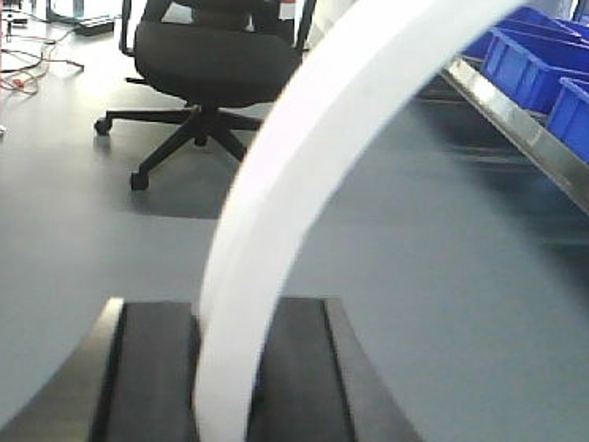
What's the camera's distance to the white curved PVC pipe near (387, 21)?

0.08 meters

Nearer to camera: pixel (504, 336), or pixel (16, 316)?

pixel (16, 316)

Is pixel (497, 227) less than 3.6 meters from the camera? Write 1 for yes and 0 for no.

1

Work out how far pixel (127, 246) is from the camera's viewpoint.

2.01 meters

